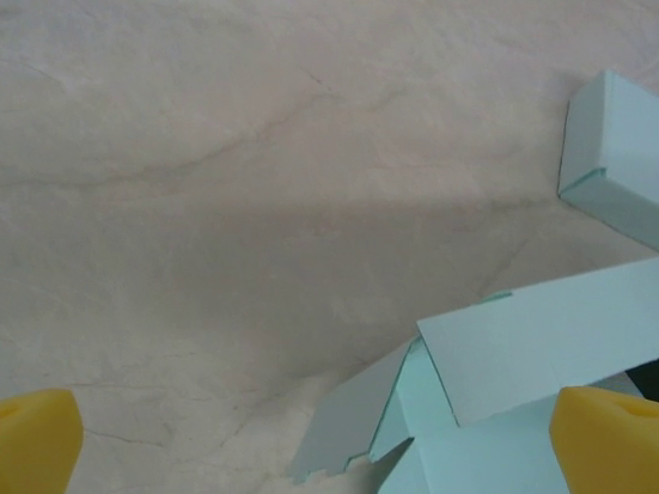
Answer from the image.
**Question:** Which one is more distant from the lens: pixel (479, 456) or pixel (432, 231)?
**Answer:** pixel (432, 231)

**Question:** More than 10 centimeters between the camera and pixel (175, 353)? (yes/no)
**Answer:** yes

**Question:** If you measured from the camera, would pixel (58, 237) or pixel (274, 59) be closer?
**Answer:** pixel (58, 237)

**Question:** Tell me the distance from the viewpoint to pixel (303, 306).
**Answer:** 26.9 centimeters

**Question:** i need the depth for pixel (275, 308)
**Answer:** 26.4 centimeters

